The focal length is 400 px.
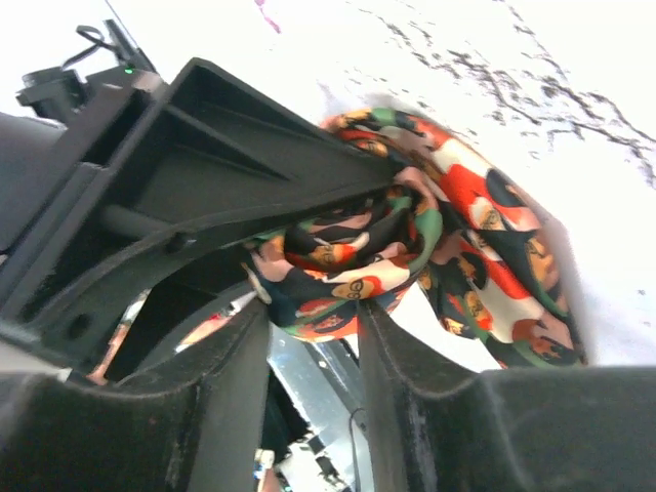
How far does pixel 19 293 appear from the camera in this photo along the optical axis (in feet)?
0.304

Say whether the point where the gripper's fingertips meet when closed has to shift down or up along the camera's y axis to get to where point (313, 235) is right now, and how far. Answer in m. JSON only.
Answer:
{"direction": "up", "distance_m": 0.024}

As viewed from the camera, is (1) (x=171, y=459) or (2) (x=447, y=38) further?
(2) (x=447, y=38)

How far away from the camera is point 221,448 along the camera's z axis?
77mm

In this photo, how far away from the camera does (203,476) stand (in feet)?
0.226

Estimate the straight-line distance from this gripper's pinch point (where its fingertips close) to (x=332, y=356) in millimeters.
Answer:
263

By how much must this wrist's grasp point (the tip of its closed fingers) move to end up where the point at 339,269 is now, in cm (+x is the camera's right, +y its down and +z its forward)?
(0.9, -1.3, -1.2)

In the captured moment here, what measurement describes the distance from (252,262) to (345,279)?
0.106ft

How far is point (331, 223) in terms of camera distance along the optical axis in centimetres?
14.4

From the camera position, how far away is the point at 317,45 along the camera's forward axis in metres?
0.168

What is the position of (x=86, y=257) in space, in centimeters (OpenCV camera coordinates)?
(-6.6, 0.3, 10.8)

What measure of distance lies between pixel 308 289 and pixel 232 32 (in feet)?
0.593

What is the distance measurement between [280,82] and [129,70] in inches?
15.51

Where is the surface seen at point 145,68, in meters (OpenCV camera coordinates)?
(-0.225, -0.218, 0.482)

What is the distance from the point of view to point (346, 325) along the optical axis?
0.147m

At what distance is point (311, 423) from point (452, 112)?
0.775m

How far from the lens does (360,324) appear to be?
0.124 meters

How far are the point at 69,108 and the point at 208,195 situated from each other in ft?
1.448

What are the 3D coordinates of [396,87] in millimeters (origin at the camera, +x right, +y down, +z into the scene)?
(23, -56, 141)

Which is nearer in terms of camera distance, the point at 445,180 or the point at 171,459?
the point at 171,459

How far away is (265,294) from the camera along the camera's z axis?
13.2 centimetres

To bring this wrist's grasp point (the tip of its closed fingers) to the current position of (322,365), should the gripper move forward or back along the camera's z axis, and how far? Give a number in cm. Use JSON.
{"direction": "forward", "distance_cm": 29.4}

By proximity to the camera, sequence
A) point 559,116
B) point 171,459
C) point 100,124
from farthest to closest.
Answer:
point 100,124
point 559,116
point 171,459

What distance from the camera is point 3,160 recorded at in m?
0.121

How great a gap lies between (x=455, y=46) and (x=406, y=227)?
0.201ft

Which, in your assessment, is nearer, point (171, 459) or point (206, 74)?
point (171, 459)

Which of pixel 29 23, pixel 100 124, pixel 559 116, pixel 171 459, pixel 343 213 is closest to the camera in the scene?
pixel 171 459
